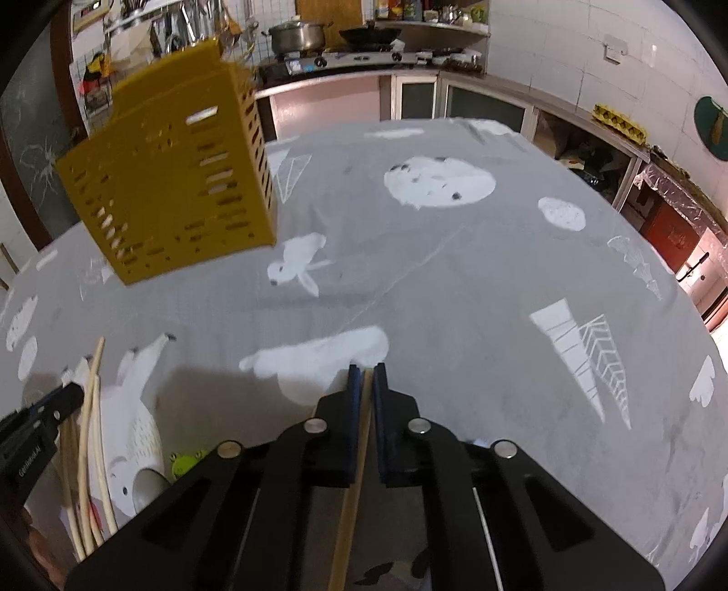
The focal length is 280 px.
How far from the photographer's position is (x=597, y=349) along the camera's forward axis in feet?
0.421

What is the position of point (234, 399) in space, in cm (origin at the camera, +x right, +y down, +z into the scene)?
(-6.7, 5.1, 12.5)

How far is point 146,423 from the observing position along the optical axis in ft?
0.365

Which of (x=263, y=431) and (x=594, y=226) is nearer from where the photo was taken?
(x=263, y=431)

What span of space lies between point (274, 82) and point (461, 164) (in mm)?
1025

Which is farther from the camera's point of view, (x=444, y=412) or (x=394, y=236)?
(x=394, y=236)

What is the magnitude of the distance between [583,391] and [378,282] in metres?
0.140

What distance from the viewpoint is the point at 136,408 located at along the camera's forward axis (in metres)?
0.116

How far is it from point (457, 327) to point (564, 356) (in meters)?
0.069

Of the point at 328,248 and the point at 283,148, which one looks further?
the point at 283,148

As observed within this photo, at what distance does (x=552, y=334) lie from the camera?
13.9cm

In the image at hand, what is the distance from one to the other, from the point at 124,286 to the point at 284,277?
0.530 feet

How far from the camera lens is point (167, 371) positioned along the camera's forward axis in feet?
0.436

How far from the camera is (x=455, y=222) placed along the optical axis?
0.666 feet

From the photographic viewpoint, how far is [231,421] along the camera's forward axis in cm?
11.8

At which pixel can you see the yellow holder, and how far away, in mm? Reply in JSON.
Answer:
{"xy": [173, 191], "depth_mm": 143}

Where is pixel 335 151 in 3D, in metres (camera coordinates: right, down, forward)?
(-0.034, -0.166, 0.285)

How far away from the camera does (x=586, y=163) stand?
90.3 centimetres
